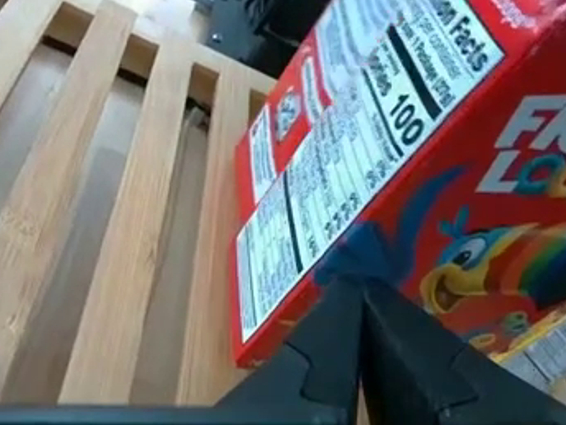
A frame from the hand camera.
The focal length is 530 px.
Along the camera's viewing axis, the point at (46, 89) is 0.404 m out.
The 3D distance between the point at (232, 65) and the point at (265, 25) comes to 0.230 m.
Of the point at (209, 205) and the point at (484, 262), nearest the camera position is the point at (484, 262).
